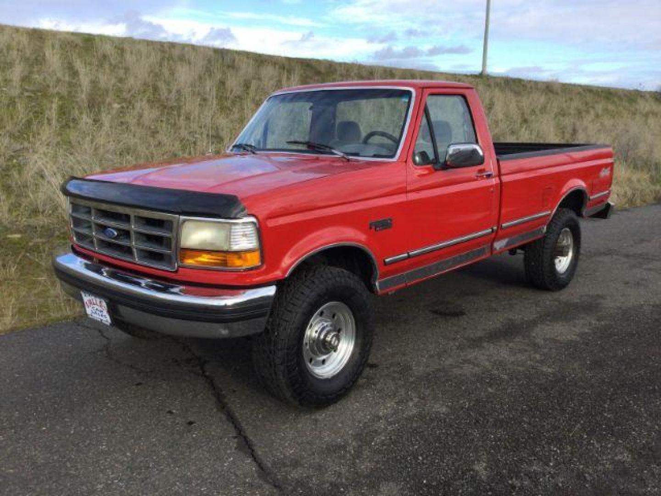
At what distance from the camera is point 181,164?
144 inches

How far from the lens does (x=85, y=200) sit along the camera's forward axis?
3318 mm

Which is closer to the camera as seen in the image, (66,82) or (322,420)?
(322,420)

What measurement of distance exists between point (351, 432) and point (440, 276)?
3.25 metres

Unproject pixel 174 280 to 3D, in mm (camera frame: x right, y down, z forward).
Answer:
(-811, 169, 2896)

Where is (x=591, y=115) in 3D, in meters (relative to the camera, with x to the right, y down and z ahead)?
(11.27, -5.72, 24.03)

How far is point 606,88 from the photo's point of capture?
107ft

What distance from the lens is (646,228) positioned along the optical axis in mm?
8648

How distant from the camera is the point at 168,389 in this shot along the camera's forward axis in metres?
3.47

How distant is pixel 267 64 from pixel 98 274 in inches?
643

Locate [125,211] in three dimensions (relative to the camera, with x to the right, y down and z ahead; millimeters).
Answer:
(-1116, -196, 3021)

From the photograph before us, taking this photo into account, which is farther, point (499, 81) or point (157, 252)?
point (499, 81)

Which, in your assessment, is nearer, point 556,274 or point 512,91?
point 556,274

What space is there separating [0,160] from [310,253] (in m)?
7.54

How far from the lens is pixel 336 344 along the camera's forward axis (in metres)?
3.35

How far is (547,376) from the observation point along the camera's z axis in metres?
3.65

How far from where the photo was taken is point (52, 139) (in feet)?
31.3

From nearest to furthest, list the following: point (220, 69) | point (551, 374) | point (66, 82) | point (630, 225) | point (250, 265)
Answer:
point (250, 265), point (551, 374), point (630, 225), point (66, 82), point (220, 69)

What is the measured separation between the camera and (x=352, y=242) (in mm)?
3256

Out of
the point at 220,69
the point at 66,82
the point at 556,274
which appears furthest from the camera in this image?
the point at 220,69

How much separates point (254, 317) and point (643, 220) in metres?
8.61

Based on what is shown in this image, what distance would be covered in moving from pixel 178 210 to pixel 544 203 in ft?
11.7

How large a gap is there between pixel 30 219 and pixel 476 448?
603cm
